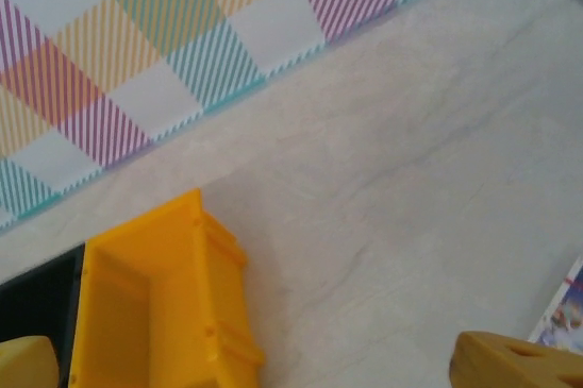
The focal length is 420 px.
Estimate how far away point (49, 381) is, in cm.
9.1
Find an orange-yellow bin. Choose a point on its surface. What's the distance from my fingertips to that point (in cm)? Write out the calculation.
Where the fingertips would meet: pixel (252, 357), depth: about 9.3 cm
Orange-yellow bin: pixel (167, 358), depth: about 35.8 cm
Ahead = object depth - fingertip depth = 35.8 - 9.3 = 26.5 cm
Right of the fingertips: about -6.9 cm
Down from the fingertips: about 10.1 cm
Total distance = sqrt(ahead^2 + right^2 + down^2) = sqrt(26.5^2 + (-6.9)^2 + 10.1^2) = 29.2 cm
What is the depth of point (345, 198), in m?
0.360
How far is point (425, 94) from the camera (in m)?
0.376
